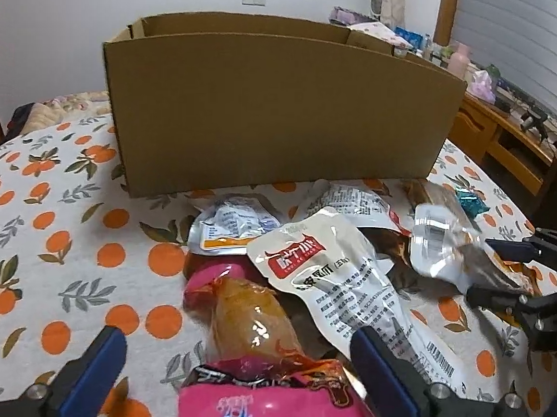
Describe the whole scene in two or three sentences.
Several packaged snacks lie on a table covered with a white cloth printed with oranges and leaves, in front of a large open cardboard box. Dark gripper fingers reach in from the bottom of the view, and another dark gripper at the right is by a shiny packet. A wooden piece of furniture with assorted items on it stands in the background on the right.
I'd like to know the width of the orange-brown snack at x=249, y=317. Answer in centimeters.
3.4 centimeters, roughly.
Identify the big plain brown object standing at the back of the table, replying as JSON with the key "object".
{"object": "cardboard box"}
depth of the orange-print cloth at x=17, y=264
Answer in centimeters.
16.5 centimeters, roughly.
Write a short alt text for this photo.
Robot grippers near packaged snacks on a patterned tablecloth, with a cardboard box behind them.
